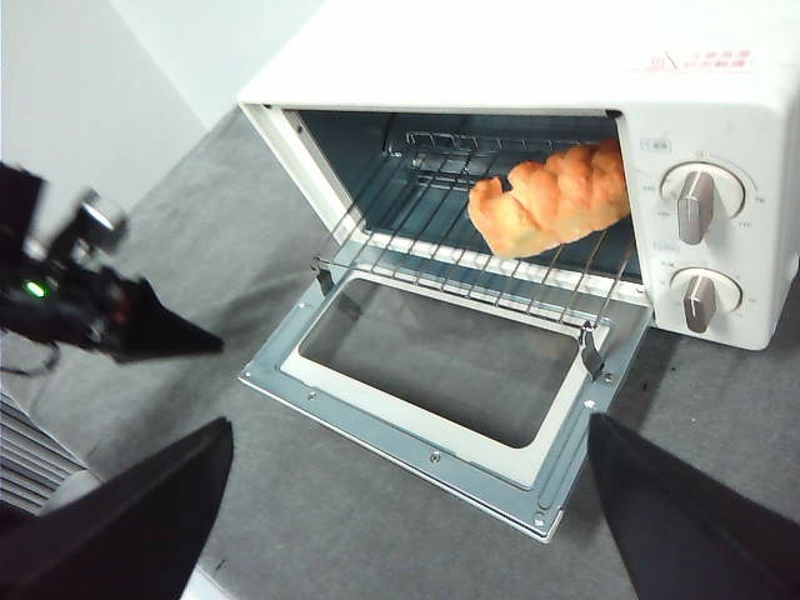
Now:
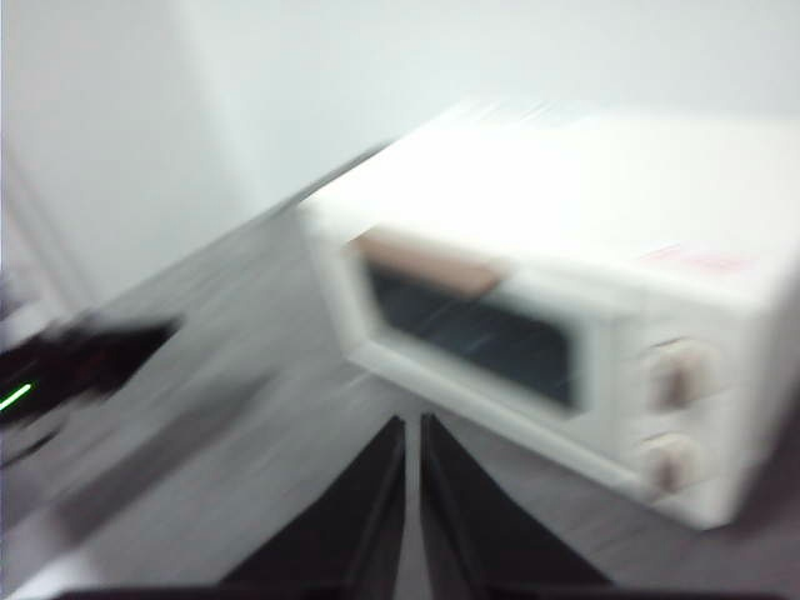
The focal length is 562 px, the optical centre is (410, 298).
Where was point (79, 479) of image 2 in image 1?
[108, 425]
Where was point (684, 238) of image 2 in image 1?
[681, 37]
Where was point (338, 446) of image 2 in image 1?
[349, 345]
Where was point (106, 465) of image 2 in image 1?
[130, 406]
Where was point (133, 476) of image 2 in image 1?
[158, 412]
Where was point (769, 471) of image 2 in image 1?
[799, 284]
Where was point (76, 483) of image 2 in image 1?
[106, 429]
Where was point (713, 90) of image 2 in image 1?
out of view
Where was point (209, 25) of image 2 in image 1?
out of view
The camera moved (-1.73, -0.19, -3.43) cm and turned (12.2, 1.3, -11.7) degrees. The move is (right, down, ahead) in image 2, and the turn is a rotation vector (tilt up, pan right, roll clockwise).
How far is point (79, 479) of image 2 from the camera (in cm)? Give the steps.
In image 1: (108, 425)
Lens distortion: small
Without the rotation = (108, 425) rotated by (-12.2, -1.3, 11.7) degrees = (38, 488)
Shift in x = 38 − 79 = -41 px
Pixels from centre = 38 − 410 = -372 px
Depth = (focal length × move right − pixels from centre × move ahead) ÷ shift = (562 × (-1.73) − (-372) × (-3.43)) ÷ (-41) = (-972.26 − 1275.96) ÷ (-41) = -2248.22 ÷ (-41) = 54.8 cm
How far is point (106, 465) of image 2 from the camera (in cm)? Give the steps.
In image 1: (130, 406)
Lens distortion: small
Without the rotation = (130, 406) rotated by (-12.2, -1.3, 11.7) degrees = (68, 472)
Shift in x = 68 − 106 = -38 px
Pixels from centre = 68 − 410 = -342 px
Depth = (focal length × move right − pixels from centre × move ahead) ÷ shift = (562 × (-1.73) − (-342) × (-3.43)) ÷ (-38) = (-972.26 − 1173.06) ÷ (-38) = -2145.32 ÷ (-38) = 56.5 cm
